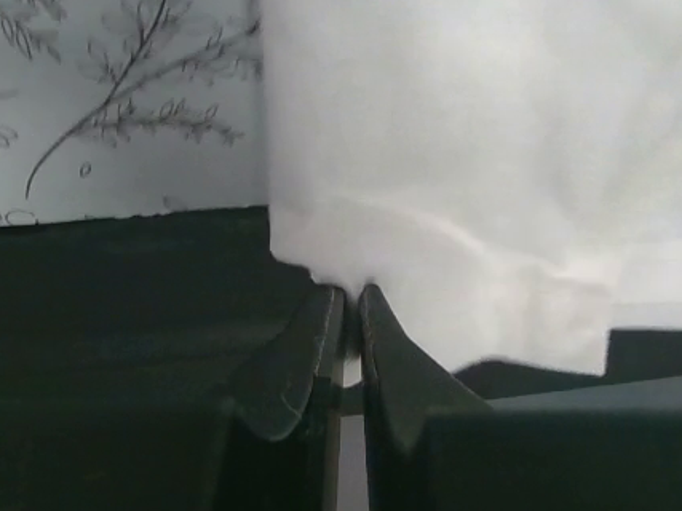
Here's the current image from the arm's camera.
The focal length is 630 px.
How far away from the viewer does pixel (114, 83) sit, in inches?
Somewhere near 4.8in.
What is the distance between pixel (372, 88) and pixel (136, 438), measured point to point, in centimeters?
That's roughly 10.4cm.
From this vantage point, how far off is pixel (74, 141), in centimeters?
13.3cm.
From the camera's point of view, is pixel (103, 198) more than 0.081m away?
Yes
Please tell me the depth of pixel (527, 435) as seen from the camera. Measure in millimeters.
I'd say 33mm.
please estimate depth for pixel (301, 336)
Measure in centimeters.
Somewhere near 10.5cm.
